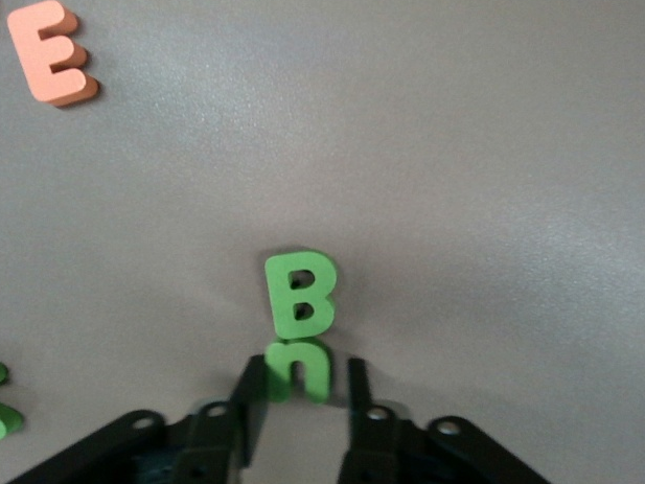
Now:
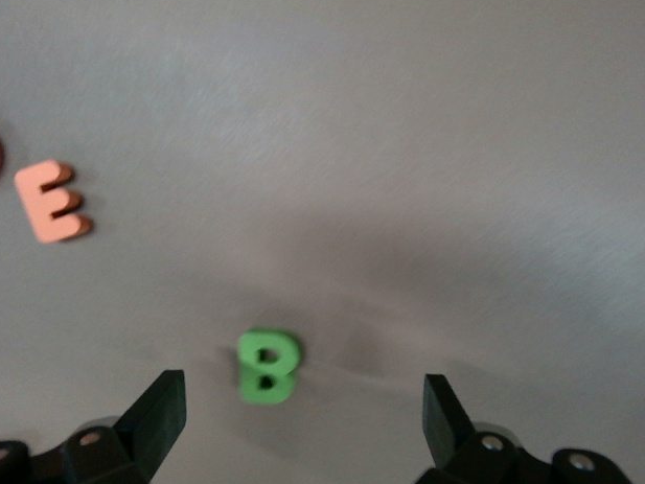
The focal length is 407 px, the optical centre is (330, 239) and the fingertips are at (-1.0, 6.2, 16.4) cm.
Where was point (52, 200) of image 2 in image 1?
[53, 48]
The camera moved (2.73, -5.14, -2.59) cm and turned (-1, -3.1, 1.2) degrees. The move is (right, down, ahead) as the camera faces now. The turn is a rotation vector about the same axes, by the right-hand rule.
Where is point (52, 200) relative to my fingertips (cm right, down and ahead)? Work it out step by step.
In image 1: (53, 48)
Lens distortion: small
Corrected for the turn = (53, 48) rotated by (1, 3.1, -1.2) degrees = (78, 52)
Parallax in y = 52 - 200 = -148 px
Pixels from centre = 52 - 239 = -187 px
Depth = (focal length · move down - pixels from centre · move ahead) / parallax = (407 · (-5.14) - (-187) · (-2.59)) / (-148) = (-2091.98 - 484.33) / (-148) = -2576.31 / (-148) = 17.4 cm
Right of the camera = (x - centre x) · depth / focal length = (52 - 330) · 17.4 / 407 = -11.9 cm
Down from the camera = (y - centre y) · depth / focal length = (200 - 239) · 17.4 / 407 = -1.7 cm
From the fingertips = (right, down, depth) - fingertips = (-11.9, -1.7, 17.4) - (-1.0, 6.2, 16.4) = (-10.9, -7.9, 1.0) cm
Between the fingers? no
